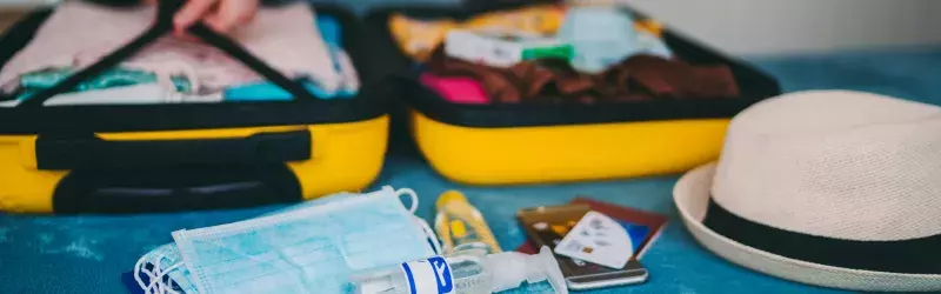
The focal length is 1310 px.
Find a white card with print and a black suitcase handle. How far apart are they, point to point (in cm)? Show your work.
White card with print: pixel (598, 241), depth ≈ 121.4 cm
Black suitcase handle: pixel (169, 151), depth ≈ 120.2 cm
Gap in the image plane ≈ 40.3 cm
Depth gap = 121.4 − 120.2 = 1.2 cm
Straight-line distance = √(gap in the image plane² + depth gap²) = √(40.3² + 1.2²) = 40.3 cm
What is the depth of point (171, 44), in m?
1.352
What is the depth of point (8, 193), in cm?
121.4
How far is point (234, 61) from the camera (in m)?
1.336
